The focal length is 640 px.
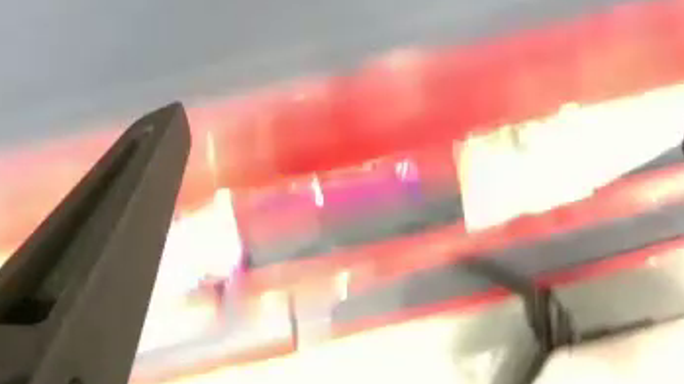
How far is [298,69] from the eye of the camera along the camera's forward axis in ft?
0.62

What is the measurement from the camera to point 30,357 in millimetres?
78

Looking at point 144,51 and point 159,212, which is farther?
point 144,51

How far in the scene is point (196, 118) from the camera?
0.624ft

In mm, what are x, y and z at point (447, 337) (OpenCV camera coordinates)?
(172, 237, 1048)

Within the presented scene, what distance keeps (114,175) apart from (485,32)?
0.396 feet

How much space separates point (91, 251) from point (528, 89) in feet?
0.46

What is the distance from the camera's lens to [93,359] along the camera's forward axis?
0.298 ft

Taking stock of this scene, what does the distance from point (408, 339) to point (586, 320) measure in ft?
0.95

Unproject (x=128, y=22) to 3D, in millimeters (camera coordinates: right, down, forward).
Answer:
(-65, -52, 200)

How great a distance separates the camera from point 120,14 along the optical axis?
0.20 metres

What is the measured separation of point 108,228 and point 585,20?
0.15 meters

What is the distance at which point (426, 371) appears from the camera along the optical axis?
1.05 metres

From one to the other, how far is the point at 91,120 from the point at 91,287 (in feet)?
0.38

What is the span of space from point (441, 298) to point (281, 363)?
0.896ft

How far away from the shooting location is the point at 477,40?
187 millimetres

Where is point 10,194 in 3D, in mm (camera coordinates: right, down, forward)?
(-93, 1, 190)

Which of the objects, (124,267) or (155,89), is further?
(155,89)

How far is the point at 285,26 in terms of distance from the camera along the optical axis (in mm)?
194

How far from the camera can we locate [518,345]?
1.04m

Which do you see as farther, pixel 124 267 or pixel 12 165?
pixel 12 165
